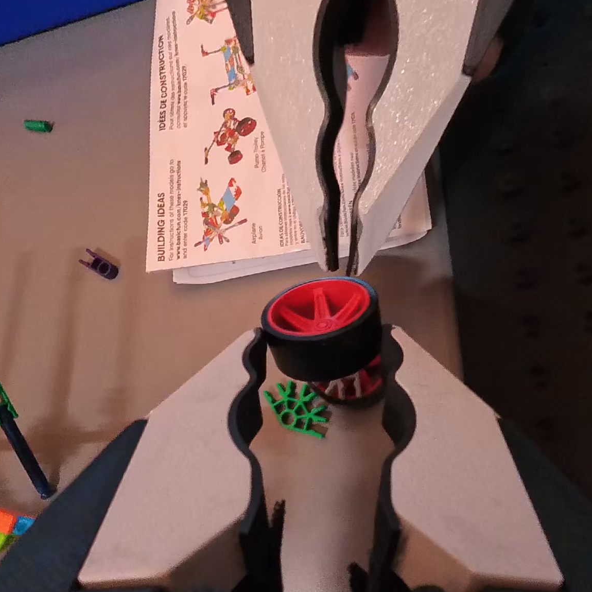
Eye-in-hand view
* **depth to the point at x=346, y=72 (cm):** 18
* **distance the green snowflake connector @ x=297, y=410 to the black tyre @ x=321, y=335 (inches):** 3
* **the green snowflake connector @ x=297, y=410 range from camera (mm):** 197
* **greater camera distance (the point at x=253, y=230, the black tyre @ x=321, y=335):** point at x=253, y=230
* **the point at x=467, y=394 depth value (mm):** 95
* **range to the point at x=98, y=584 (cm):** 6
